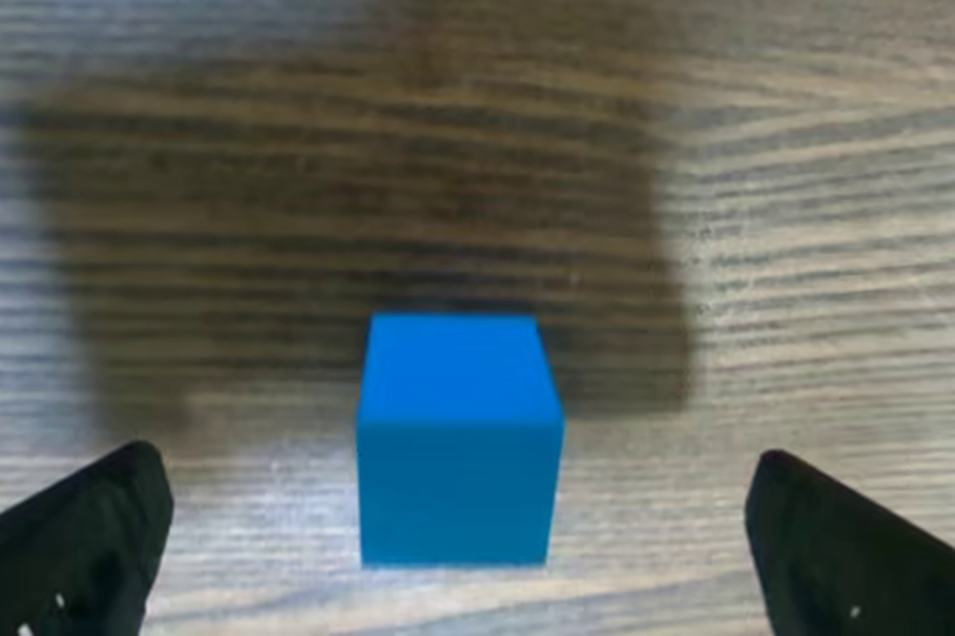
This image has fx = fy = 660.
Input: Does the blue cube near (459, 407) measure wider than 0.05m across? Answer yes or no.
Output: No.
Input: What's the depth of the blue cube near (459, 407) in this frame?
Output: ~3.2in.
